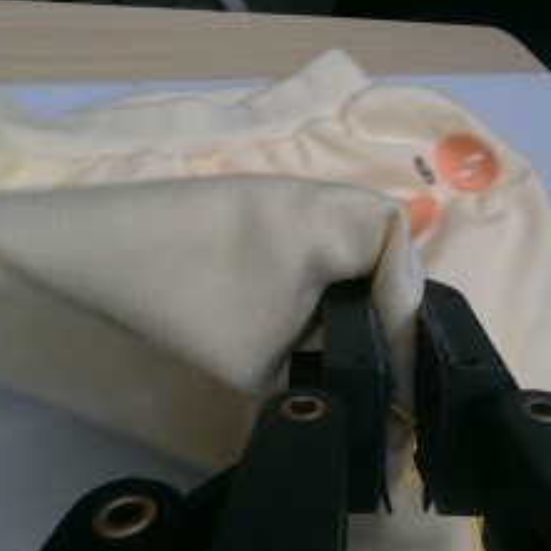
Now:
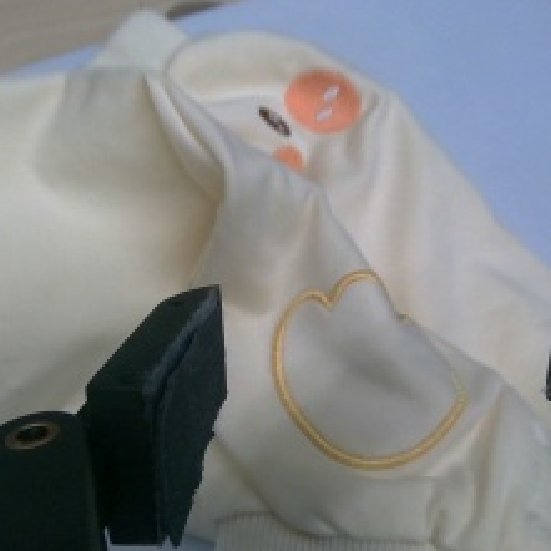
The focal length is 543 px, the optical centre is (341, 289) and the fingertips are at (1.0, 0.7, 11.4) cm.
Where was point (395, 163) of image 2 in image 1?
[519, 230]
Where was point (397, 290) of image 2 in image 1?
[502, 347]
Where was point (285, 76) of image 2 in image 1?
[440, 132]
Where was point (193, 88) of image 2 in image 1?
[366, 127]
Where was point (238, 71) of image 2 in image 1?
[405, 120]
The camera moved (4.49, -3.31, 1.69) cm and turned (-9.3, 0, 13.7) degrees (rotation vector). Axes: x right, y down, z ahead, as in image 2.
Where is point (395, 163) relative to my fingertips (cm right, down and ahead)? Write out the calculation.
Match in image 1: (519, 230)
Lens distortion: small
Corrected for the turn = (519, 230) rotated by (9.3, 0, -13.7) degrees = (495, 96)
Disparity in x = 495 - 395 = 100 px
Pixels from centre = 495 - 341 = 154 px
Depth = (focal length * move right - pixels from centre * move ahead) / disparity = (543 * 4.49 - 154 * 1.69) / 100 = (2438.07 - 260.26) / 100 = 2177.81 / 100 = 21.8 cm
Right of the camera = (x - centre x) * depth / focal length = (395 - 341) * 21.8 / 543 = 2.2 cm
Down from the camera = (y - centre y) * depth / focal length = (163 - 289) * 21.8 / 543 = -5.1 cm
From the fingertips = (right, down, depth) - fingertips = (2.2, -5.1, 21.8) - (1.0, 0.7, 11.4) = (1.2, -5.8, 10.4) cm
Would the fingertips close on that exact spot? no
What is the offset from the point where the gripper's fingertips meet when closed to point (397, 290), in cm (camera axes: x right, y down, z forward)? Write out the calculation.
Match in image 1: (502, 347)
Lens distortion: small
Corrected for the turn = (502, 347) rotated by (9.3, 0, -13.7) degrees = (501, 220)
Disparity in x = 501 - 397 = 104 px
Pixels from centre = 501 - 341 = 160 px
Depth = (focal length * move right - pixels from centre * move ahead) / disparity = (543 * 4.49 - 160 * 1.69) / 104 = (2438.07 - 270.4) / 104 = 2167.67 / 104 = 20.8 cm
Right of the camera = (x - centre x) * depth / focal length = (397 - 341) * 20.8 / 543 = 2.1 cm
Down from the camera = (y - centre y) * depth / focal length = (290 - 289) * 20.8 / 543 = 0.0 cm
From the fingertips = (right, down, depth) - fingertips = (2.1, 0.0, 20.8) - (1.0, 0.7, 11.4) = (1.1, -0.7, 9.4) cm
Would the fingertips close on that exact spot? no
